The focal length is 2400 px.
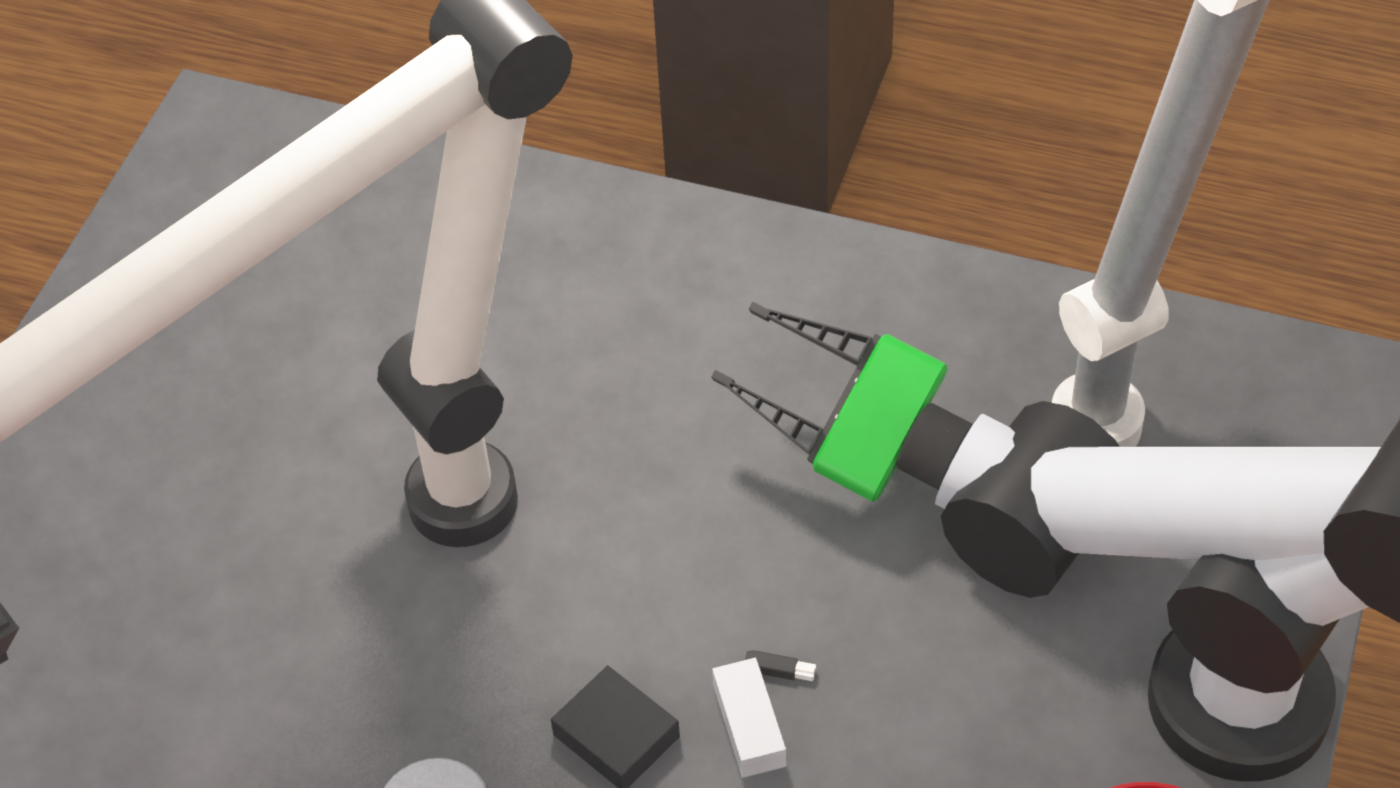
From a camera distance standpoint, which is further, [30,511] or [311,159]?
[30,511]

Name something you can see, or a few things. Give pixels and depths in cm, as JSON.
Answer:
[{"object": "plug", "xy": [782, 666], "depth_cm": 190.7}, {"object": "box", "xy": [615, 728], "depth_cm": 186.2}]

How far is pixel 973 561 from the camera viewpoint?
76.16 inches

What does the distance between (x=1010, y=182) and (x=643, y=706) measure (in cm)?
143.2

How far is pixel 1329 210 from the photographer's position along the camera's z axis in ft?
10.10

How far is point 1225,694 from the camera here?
5.934ft

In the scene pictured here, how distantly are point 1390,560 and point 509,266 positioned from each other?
0.92 metres

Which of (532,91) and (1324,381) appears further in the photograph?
(1324,381)

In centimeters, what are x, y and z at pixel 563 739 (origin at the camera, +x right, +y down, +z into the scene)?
(-10.7, 27.1, 187.9)

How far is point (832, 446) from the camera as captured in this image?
6.370ft

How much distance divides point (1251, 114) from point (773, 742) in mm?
1629

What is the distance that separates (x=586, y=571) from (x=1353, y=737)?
3.457 ft

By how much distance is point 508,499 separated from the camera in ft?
6.53

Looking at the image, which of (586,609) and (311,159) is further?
(586,609)

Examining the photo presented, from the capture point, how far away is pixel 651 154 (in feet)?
10.44

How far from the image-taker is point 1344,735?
2621 mm

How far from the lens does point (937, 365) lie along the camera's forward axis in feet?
6.37

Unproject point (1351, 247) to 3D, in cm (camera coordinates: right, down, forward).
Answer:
(82.6, -18.6, 304.0)
